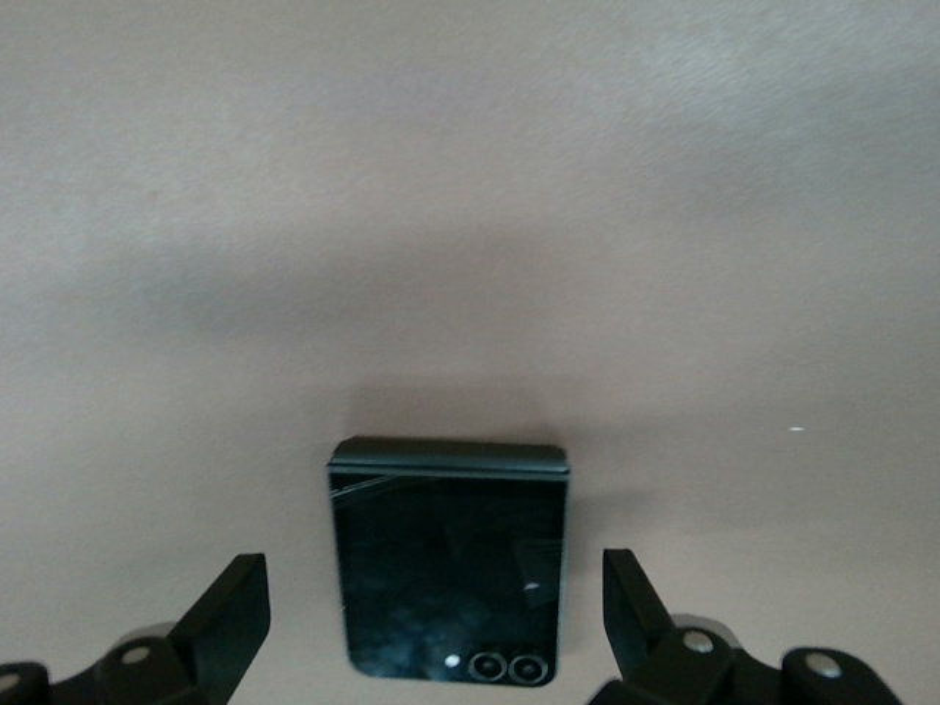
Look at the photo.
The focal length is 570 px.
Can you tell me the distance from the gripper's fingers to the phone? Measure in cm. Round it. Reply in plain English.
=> Distance is 1 cm.
